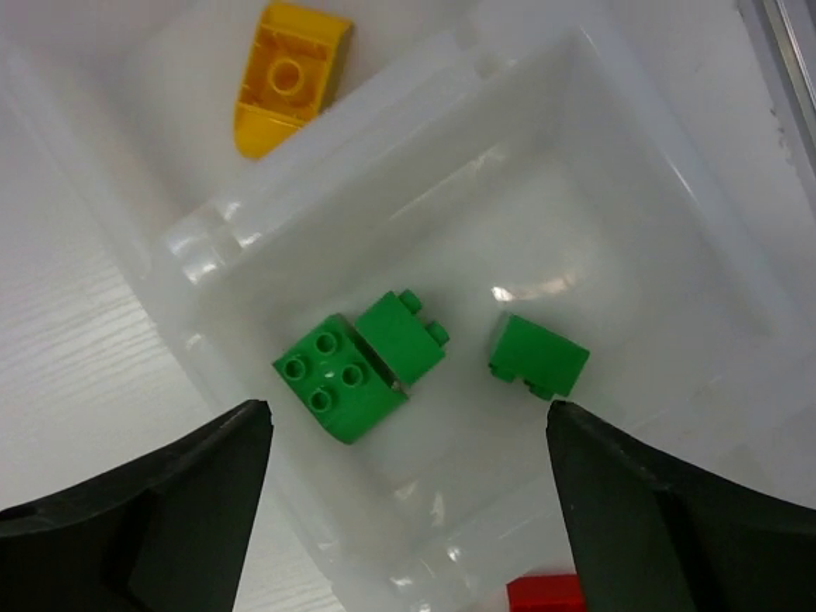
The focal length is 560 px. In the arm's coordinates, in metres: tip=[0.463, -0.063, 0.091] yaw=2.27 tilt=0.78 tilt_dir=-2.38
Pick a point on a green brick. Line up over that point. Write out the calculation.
Green brick: pixel (408, 345)
Where the gripper would land: (418, 380)
Error right in the image ≈ -0.004 m
Error up in the image ≈ 0.012 m
Image right, in the arm's axes = (cos(yaw), sin(yaw)) = (cos(2.27), sin(2.27)) = (-0.644, 0.765)
Image up, in the arm's axes = (-sin(yaw), cos(yaw)) = (-0.765, -0.644)
Move = error right · image right + error up · image up = -0.004 · (-0.644, 0.765) + 0.012 · (-0.765, -0.644) = (-0.007, -0.011) m
Goal = tip + move = (0.463, -0.063) + (-0.007, -0.011) = (0.456, -0.074) m
Distance to move = √((-0.007)² + (-0.011)²) = 0.013 m
Lined up to begin with (within 0.02 m)? 0.013 < 0.02, so yes
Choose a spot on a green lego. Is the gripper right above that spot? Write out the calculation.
Green lego: pixel (533, 355)
Where the gripper would land: (418, 380)
Error right in the image ≈ 0.043 m
Error up in the image ≈ 0.009 m
Image right, in the arm's axes = (cos(yaw), sin(yaw)) = (cos(2.27), sin(2.27)) = (-0.644, 0.765)
Image up, in the arm's axes = (-sin(yaw), cos(yaw)) = (-0.765, -0.644)
Move = error right · image right + error up · image up = 0.043 · (-0.644, 0.765) + 0.009 · (-0.765, -0.644) = (-0.035, 0.027) m
Goal = tip + move = (0.463, -0.063) + (-0.035, 0.027) = (0.428, -0.036) m
Distance to move = √((-0.035)² + 0.027²) = 0.044 m
Lined up (within 0.02 m)? 0.044 ≥ 0.02, so no
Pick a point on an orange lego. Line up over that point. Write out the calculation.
Orange lego: pixel (296, 59)
Where the gripper would land: (418, 380)
Error right in the image ≈ -0.048 m
Error up in the image ≈ 0.123 m
Image right, in the arm's axes = (cos(yaw), sin(yaw)) = (cos(2.27), sin(2.27)) = (-0.644, 0.765)
Image up, in the arm's axes = (-sin(yaw), cos(yaw)) = (-0.765, -0.644)
Move = error right · image right + error up · image up = -0.048 · (-0.644, 0.765) + 0.123 · (-0.765, -0.644) = (-0.063, -0.116) m
Goal = tip + move = (0.463, -0.063) + (-0.063, -0.116) = (0.400, -0.179) m
Distance to move = √((-0.063)² + (-0.116)²) = 0.132 m
Lined up to begin with (within 0.02 m)? 0.132 ≥ 0.02, so no
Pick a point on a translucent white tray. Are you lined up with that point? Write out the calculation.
Translucent white tray: pixel (512, 169)
Where the gripper would land: (418, 380)
Error right in the image ≈ 0.037 m
Error up in the image ≈ 0.081 m
Image right, in the arm's axes = (cos(yaw), sin(yaw)) = (cos(2.27), sin(2.27)) = (-0.644, 0.765)
Image up, in the arm's axes = (-sin(yaw), cos(yaw)) = (-0.765, -0.644)
Move = error right · image right + error up · image up = 0.037 · (-0.644, 0.765) + 0.081 · (-0.765, -0.644) = (-0.086, -0.024) m
Goal = tip + move = (0.463, -0.063) + (-0.086, -0.024) = (0.377, -0.087) m
Distance to move = √((-0.086)² + (-0.024)²) = 0.089 m
Lined up (within 0.02 m)? 0.089 ≥ 0.02, so no
